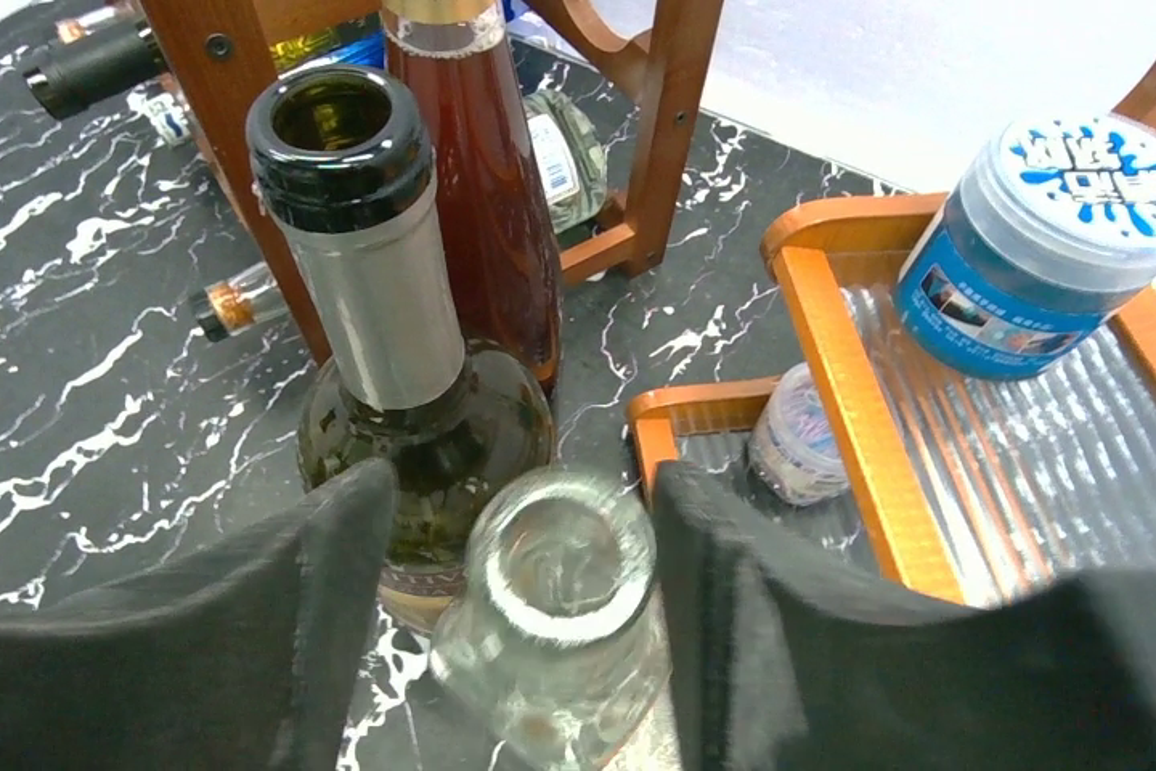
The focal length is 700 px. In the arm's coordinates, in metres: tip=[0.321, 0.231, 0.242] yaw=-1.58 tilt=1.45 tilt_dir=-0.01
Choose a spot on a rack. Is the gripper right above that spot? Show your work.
Rack: at (215, 32)
Going straight down, the gripper lands at: (537, 680)
Gap right in the image: about -0.092 m
Gap up in the image: about 0.134 m
Image right, in the arm's axes = (cos(yaw), sin(yaw)) = (cos(-1.58), sin(-1.58)) = (-0.009, -1.000)
Image up, in the arm's axes = (-sin(yaw), cos(yaw)) = (1.000, -0.009)
Move = gap right * image right + gap up * image up = -0.092 * (-0.009, -1.000) + 0.134 * (1.000, -0.009) = (0.135, 0.091) m
Target = tip + move = (0.321, 0.231) + (0.135, 0.091) = (0.456, 0.322) m
Length of the move = sqrt(0.135^2 + 0.091^2) = 0.163 m
Lined up (within 0.02 m)? 0.163 >= 0.02, so no
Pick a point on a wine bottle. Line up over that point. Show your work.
Wine bottle: at (424, 397)
Going straight down, the gripper lands at: (537, 680)
Gap right in the image: about -0.022 m
Gap up in the image: about 0.019 m
Image right, in the arm's axes = (cos(yaw), sin(yaw)) = (cos(-1.58), sin(-1.58)) = (-0.009, -1.000)
Image up, in the arm's axes = (-sin(yaw), cos(yaw)) = (1.000, -0.009)
Move = gap right * image right + gap up * image up = -0.022 * (-0.009, -1.000) + 0.019 * (1.000, -0.009) = (0.019, 0.022) m
Target = tip + move = (0.321, 0.231) + (0.019, 0.022) = (0.340, 0.253) m
Length of the move = sqrt(0.019^2 + 0.022^2) = 0.029 m
Lined up before moving (within 0.02 m)? 0.029 >= 0.02, so no
